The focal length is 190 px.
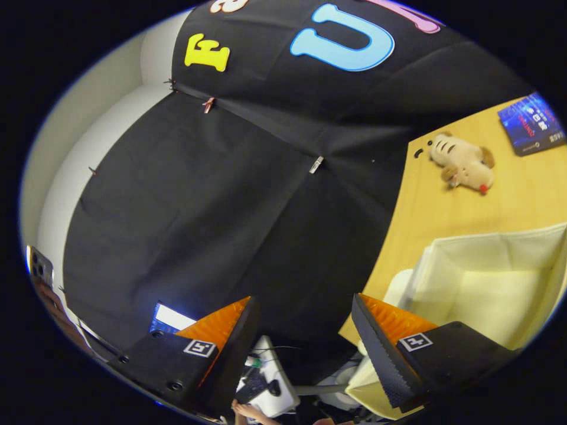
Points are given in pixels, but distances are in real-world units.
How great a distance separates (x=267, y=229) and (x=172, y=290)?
0.527 metres

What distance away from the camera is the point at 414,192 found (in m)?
0.480

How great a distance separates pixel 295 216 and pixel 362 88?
675 mm

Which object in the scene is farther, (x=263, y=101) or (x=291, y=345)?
(x=263, y=101)

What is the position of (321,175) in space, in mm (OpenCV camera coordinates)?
(181, -206, 911)

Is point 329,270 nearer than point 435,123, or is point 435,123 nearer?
point 435,123

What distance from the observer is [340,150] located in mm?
868

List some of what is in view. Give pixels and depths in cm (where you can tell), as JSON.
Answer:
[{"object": "wooden table", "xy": [453, 206], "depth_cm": 31.5}, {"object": "storage box", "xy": [488, 283]}, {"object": "flat blue book", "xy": [533, 123]}, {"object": "small plush toy", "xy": [465, 166], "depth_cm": 26.4}]

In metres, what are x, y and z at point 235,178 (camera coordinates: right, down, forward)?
(-0.214, -0.173, 0.837)

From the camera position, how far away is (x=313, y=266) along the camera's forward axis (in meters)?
0.800

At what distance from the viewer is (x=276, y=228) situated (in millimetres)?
814

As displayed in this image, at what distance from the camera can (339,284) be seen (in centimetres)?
79.8

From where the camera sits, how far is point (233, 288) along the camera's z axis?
2.371 feet

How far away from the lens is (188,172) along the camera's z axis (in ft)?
2.650

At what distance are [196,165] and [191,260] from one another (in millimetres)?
484

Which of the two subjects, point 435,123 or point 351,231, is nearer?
point 435,123

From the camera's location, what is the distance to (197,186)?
31.42 inches

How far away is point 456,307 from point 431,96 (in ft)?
2.321
